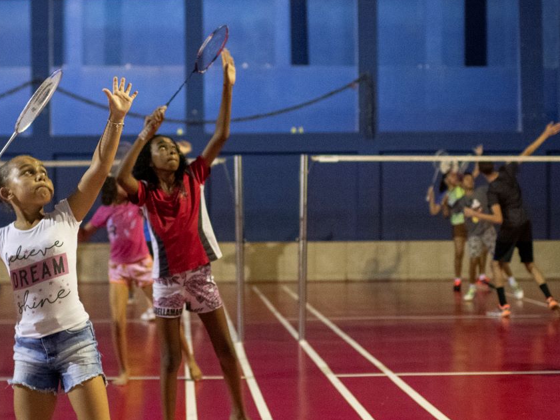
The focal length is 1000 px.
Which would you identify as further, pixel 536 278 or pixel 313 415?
pixel 536 278

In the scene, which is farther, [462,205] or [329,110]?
[329,110]

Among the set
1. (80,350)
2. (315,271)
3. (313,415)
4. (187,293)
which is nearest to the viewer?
(80,350)

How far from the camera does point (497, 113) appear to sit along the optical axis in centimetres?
2217

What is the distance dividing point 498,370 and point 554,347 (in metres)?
1.64

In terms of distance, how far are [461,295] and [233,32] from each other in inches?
358

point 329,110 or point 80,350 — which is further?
point 329,110

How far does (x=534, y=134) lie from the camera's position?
20432 millimetres

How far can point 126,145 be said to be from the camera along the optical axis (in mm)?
16735

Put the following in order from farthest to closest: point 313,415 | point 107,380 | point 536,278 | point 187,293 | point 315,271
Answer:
point 315,271
point 536,278
point 107,380
point 313,415
point 187,293

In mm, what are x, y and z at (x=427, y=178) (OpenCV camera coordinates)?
(3042, -662, 20753)

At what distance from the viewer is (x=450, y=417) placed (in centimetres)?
704

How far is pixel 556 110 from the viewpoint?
2363 centimetres

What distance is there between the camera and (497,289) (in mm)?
13086

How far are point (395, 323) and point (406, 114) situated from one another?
9949 millimetres

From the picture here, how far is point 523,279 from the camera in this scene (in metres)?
19.7

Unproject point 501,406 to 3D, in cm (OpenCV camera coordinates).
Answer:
(163, 145, 743)

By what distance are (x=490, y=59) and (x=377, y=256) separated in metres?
5.96

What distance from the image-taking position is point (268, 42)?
22408 millimetres

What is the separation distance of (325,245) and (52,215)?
15628 mm

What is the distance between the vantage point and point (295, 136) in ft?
67.0

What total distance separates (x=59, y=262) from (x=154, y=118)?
3.41 feet

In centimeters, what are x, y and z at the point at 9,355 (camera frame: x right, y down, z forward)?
(-276, 149, 1009)
